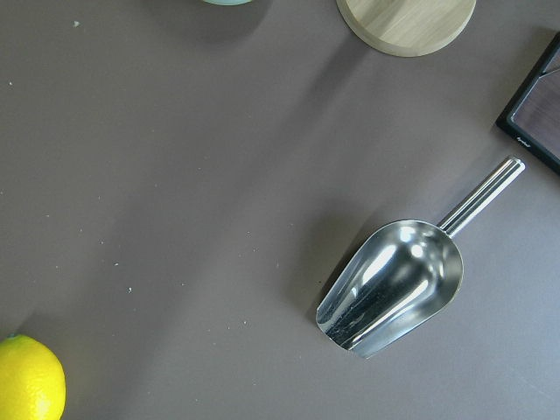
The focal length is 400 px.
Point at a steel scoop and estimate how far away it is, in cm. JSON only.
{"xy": [403, 275], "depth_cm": 38.7}
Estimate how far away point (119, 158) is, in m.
0.384
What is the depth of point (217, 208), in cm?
39.3
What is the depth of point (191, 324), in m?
0.389
